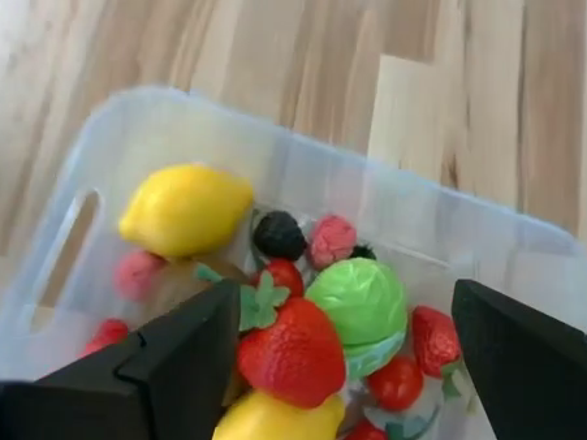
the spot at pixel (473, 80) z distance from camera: 24.6 centimetres
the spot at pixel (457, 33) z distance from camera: 25.1 centimetres
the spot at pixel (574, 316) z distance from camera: 22.3 centimetres
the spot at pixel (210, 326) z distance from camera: 8.2 centimetres
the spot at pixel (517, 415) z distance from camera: 7.7 centimetres
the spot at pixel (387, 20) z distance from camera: 25.0 centimetres
